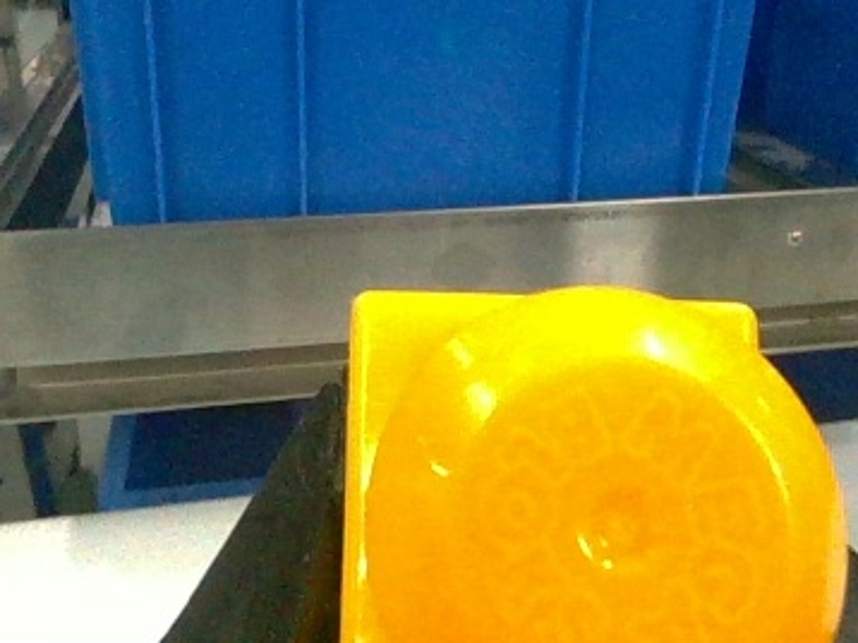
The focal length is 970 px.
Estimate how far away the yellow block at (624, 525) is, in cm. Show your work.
Real span: about 3.4 cm
Edges: (348, 525), (844, 525)
Apparent span = 844 - 348 = 496 px
Distance = focal length * real span / apparent span = 970 * 3.4 / 496 = 6.6 cm
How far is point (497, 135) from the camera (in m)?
0.461
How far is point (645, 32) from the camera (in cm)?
45.7
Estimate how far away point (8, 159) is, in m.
0.546
